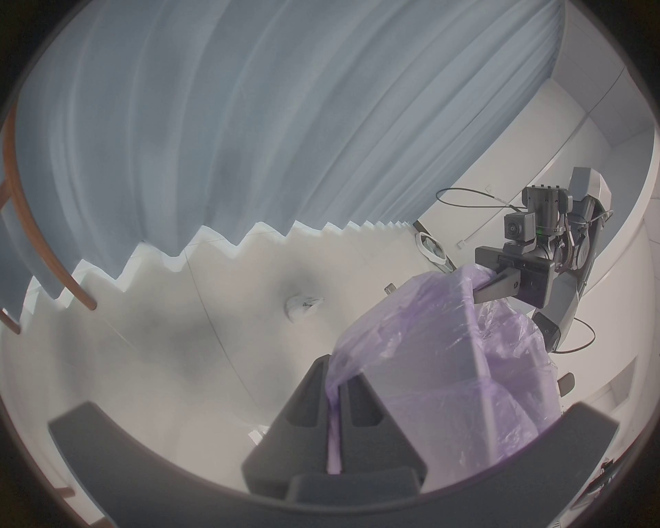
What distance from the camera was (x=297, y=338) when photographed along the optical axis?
516mm

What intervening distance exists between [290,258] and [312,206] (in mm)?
249

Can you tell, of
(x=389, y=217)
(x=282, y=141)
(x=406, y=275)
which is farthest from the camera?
(x=389, y=217)

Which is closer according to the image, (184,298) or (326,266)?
(184,298)

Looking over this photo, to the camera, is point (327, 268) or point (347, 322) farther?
point (327, 268)

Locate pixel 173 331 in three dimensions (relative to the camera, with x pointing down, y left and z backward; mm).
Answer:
(165, 384, -331)

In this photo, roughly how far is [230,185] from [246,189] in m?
0.05

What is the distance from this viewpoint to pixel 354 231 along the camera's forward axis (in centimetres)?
112.9

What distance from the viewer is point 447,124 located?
2.122 ft

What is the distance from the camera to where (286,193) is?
587 mm

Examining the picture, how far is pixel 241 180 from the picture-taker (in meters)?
0.39

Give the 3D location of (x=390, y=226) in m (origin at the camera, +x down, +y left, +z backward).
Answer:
(-0.351, -0.556, -1.588)

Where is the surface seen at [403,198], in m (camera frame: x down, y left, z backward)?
(-0.481, -0.537, -1.205)

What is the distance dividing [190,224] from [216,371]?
0.39 metres

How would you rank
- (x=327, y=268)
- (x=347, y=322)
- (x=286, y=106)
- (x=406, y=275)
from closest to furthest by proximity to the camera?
(x=286, y=106) → (x=347, y=322) → (x=327, y=268) → (x=406, y=275)

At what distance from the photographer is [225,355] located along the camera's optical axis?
37.6cm

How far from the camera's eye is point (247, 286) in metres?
0.53

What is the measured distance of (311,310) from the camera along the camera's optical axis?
0.54 m

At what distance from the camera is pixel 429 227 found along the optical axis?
2016mm

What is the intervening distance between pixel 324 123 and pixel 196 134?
13.32 inches

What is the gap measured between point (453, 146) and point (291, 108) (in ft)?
3.82

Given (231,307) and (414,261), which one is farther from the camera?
(414,261)

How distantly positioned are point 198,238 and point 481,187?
2.53m
